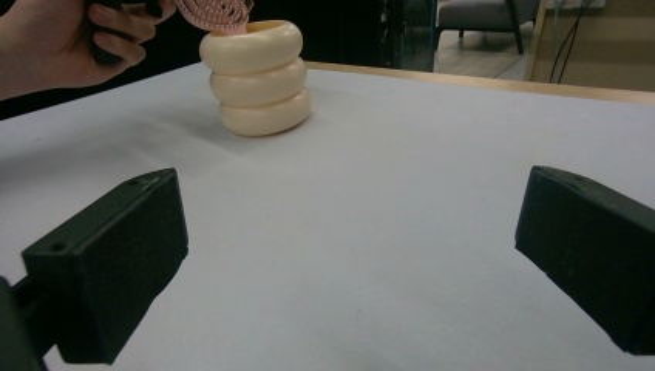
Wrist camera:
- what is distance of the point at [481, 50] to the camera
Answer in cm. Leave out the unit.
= 320.0
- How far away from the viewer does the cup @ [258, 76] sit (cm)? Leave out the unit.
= 31.9
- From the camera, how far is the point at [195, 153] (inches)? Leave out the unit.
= 13.2
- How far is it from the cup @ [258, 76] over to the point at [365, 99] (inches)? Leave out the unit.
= 5.7
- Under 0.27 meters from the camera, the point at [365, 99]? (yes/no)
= No.
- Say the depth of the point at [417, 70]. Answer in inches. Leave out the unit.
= 76.9
